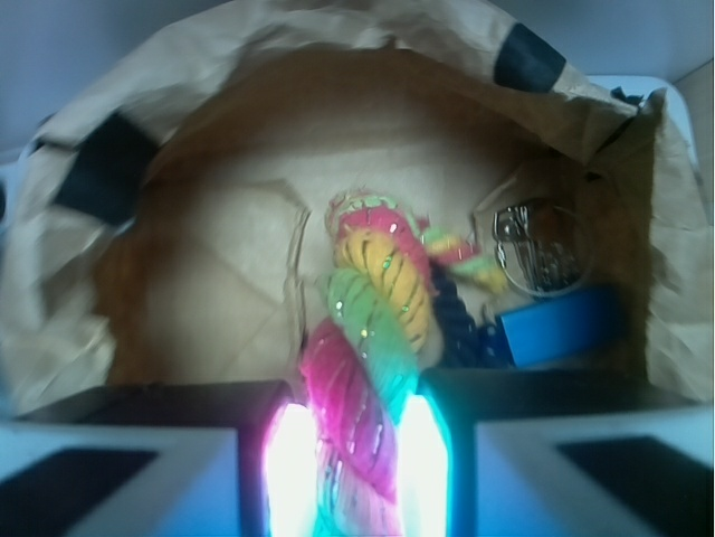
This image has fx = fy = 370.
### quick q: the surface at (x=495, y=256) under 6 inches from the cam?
Nope

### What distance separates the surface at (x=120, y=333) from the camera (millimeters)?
About 199 millimeters

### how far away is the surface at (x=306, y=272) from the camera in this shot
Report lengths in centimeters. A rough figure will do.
About 20 centimeters

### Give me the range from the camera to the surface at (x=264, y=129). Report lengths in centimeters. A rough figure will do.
About 20 centimeters

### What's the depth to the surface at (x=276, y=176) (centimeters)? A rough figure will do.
About 20 centimeters

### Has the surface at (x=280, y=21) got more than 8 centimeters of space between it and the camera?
Yep

